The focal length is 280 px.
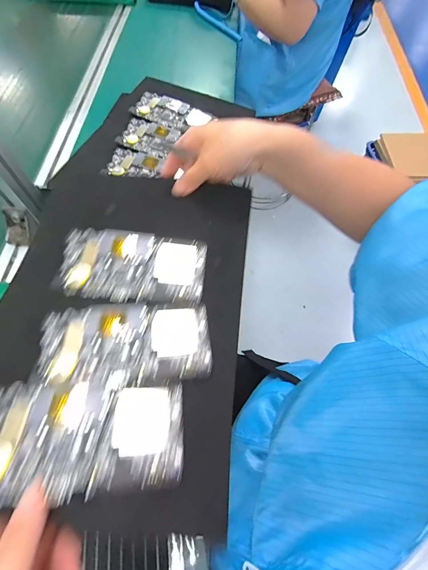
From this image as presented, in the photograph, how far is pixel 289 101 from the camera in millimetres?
898

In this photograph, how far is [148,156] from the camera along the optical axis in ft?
1.509

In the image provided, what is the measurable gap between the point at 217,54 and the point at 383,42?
4.841 ft

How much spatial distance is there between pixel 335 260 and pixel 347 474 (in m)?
0.777

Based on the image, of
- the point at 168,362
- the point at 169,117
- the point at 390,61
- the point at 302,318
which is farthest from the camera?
the point at 390,61

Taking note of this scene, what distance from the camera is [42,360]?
0.249 metres

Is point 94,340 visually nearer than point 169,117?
Yes

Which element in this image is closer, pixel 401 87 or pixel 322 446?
pixel 322 446

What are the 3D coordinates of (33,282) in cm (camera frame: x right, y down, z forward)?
(-18.8, -0.2, 28.9)

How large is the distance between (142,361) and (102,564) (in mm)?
211

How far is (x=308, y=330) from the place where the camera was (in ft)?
3.386

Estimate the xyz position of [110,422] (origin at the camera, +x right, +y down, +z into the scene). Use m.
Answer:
(-0.084, 0.111, 0.225)

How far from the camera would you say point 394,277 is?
25.8cm

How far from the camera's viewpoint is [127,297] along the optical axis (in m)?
0.292

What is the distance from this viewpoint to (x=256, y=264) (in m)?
1.049

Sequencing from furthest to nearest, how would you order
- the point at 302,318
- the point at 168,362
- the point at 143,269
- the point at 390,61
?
the point at 390,61, the point at 302,318, the point at 143,269, the point at 168,362

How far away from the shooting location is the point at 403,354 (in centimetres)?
20.5

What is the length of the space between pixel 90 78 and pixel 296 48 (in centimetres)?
55.3

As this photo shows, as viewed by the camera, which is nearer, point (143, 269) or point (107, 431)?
point (107, 431)

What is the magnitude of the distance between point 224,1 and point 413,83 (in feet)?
4.622

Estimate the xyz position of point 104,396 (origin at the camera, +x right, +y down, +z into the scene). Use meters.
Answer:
(-0.092, 0.094, 0.235)

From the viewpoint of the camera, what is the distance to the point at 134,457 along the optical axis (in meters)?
0.214

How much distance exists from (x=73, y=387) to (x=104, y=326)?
59mm
